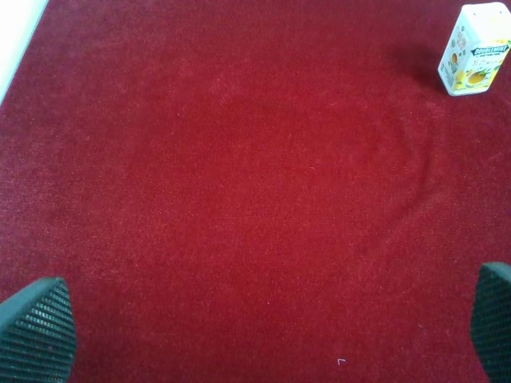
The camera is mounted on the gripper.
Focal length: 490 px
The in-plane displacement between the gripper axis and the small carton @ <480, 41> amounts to 197mm right and 22mm up.
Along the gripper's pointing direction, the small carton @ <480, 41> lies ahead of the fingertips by 349mm.
